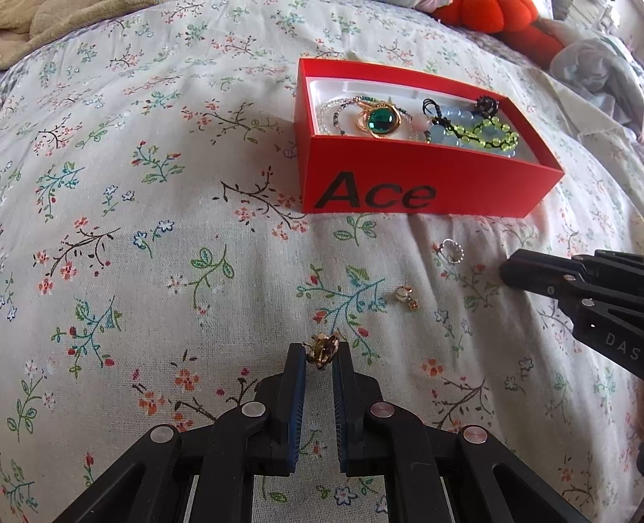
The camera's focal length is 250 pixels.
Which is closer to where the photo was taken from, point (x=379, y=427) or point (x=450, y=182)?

point (x=379, y=427)

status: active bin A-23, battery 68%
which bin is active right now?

A-23

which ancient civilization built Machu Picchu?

The Inca built Machu Picchu in the 15th century.

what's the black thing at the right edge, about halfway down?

Part of another black gripper or tool

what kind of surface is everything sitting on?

A white floral-print fabric

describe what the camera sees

A black two-fingered gripper holds a small gold-coloured piece over floral fabric, with a red box of jewelry behind it, a couple of small rings or earrings nearby and another black tool at the right.

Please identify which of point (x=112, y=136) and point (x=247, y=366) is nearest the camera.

point (x=247, y=366)

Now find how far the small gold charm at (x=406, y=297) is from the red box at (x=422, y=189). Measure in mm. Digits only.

64

